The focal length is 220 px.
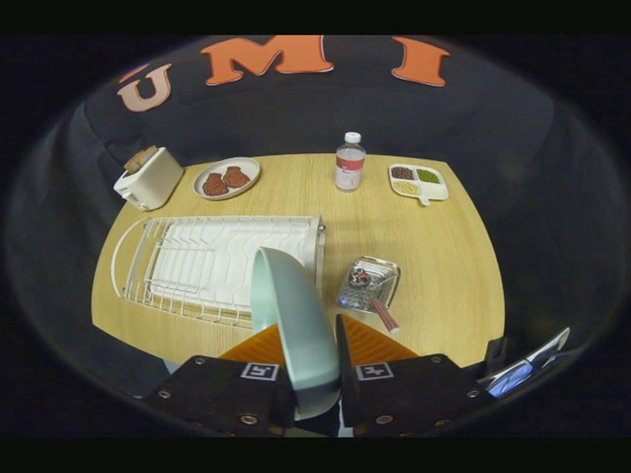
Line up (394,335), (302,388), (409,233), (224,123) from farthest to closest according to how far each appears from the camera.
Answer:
(224,123) → (409,233) → (394,335) → (302,388)

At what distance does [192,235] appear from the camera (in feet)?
1.496

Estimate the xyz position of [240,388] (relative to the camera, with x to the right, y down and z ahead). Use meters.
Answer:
(-0.027, 0.063, 0.055)

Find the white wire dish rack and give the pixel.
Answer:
(196, 263)

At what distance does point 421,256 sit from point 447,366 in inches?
15.48

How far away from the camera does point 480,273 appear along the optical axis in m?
0.381

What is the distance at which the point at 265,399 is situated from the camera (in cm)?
5.1

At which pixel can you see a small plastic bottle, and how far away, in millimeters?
(351,161), 407 millimeters

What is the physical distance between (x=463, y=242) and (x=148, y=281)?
0.767 meters

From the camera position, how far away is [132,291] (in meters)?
0.383

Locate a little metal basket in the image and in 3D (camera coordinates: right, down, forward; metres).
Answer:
[368, 283], at (0.093, 0.094, 0.363)

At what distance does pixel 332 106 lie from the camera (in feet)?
1.653

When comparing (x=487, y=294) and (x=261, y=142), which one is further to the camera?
(x=261, y=142)

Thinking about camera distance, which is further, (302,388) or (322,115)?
(322,115)

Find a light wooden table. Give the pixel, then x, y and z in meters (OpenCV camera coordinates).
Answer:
[295, 198], at (-0.047, -0.104, 0.500)

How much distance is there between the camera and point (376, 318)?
0.355 metres

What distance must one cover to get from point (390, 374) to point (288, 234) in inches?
15.54

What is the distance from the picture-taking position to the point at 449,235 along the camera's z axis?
0.434 metres

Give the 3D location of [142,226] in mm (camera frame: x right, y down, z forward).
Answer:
(-509, -42, 487)

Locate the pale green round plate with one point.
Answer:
(290, 315)

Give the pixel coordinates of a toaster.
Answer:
(149,179)

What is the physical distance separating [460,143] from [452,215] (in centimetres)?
33.7

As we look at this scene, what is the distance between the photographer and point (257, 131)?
0.587 m
